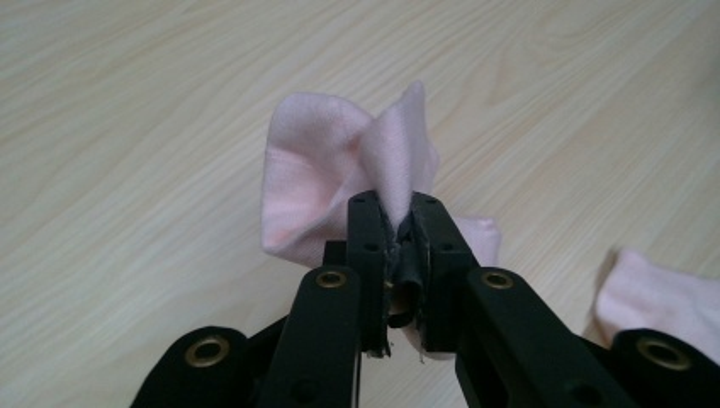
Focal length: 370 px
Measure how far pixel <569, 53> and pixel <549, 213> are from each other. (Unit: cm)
Approximately 13.9 cm

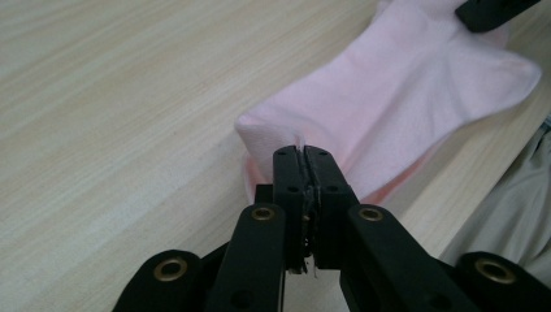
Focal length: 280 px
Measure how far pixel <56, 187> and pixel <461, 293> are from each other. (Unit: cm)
Approximately 16.3 cm

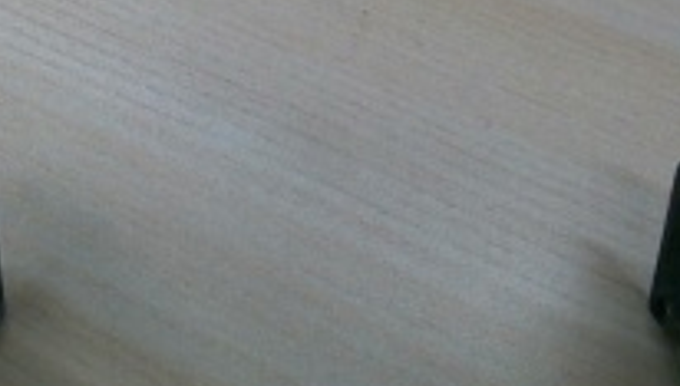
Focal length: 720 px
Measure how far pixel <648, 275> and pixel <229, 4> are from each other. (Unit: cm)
Approximately 7.8 cm

